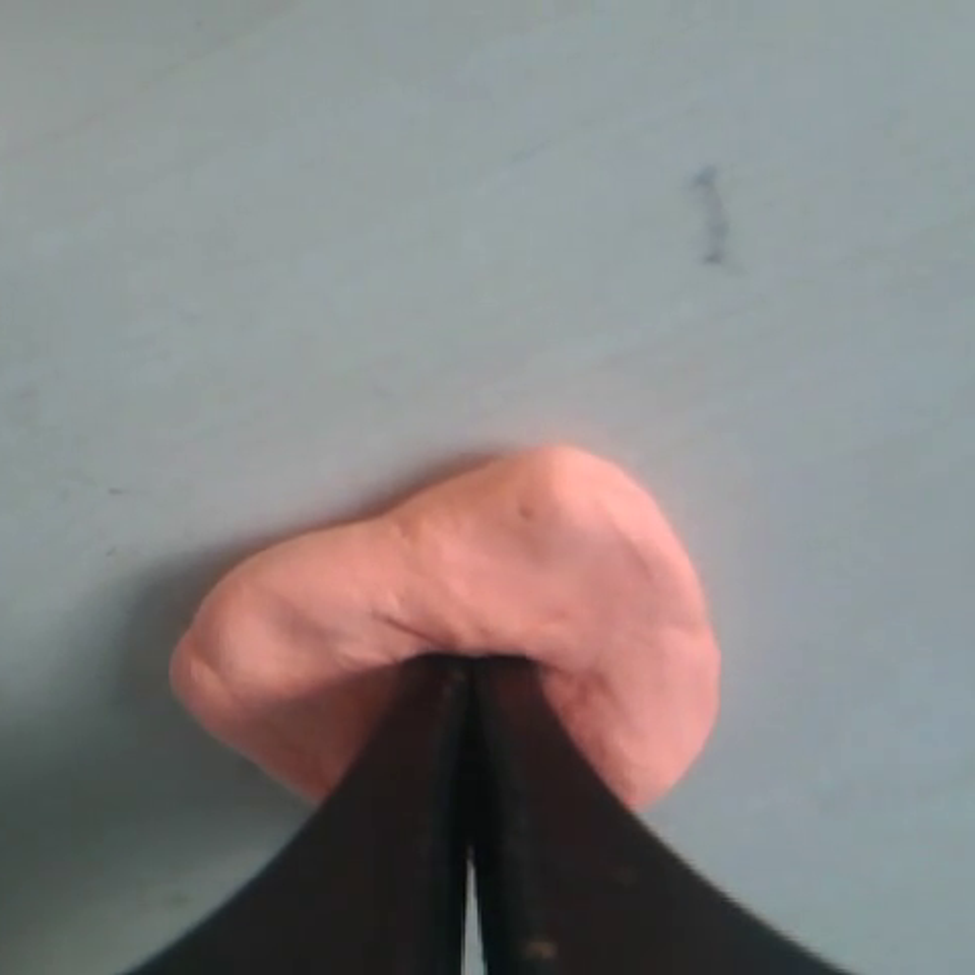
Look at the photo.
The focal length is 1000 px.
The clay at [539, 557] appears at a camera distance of 11.2 centimetres.
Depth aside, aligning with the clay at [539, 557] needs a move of 0.7 centimetres to the right and 2.3 centimetres up.
